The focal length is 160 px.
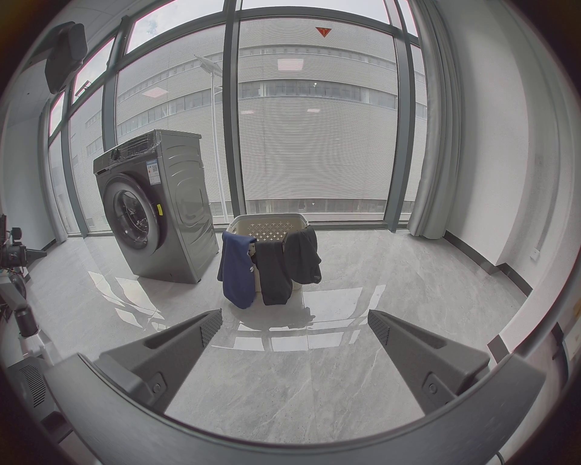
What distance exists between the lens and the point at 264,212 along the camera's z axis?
1468mm

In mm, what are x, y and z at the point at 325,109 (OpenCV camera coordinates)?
(283, -1007, 1069)

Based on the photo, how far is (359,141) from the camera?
1195 mm

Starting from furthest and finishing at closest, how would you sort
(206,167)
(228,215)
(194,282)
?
(228,215) > (206,167) > (194,282)

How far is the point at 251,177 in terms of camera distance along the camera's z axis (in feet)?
4.325

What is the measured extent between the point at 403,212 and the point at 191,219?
6.030ft

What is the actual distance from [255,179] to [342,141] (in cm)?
82.1

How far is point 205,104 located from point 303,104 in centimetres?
80.5

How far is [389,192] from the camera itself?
140.7 centimetres

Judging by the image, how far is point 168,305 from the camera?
26.52 inches

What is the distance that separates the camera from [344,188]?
54.69 inches

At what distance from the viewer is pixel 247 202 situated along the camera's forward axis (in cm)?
142.1

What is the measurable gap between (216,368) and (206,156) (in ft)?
4.781

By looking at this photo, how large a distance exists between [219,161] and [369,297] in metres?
1.477

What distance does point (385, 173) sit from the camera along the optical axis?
1.324 meters

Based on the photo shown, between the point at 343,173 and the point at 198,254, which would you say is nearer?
the point at 198,254

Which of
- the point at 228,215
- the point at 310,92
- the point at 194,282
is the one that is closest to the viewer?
the point at 194,282

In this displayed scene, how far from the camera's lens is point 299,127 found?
1.142 meters

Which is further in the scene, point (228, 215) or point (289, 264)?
point (228, 215)

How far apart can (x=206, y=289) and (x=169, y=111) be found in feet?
4.995

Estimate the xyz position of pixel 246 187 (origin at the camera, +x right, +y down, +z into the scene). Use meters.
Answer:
(-0.399, -0.404, 1.356)

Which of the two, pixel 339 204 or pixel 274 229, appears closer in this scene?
pixel 274 229

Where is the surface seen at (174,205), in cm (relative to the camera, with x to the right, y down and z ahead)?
(-55.2, -12.5, 63.5)
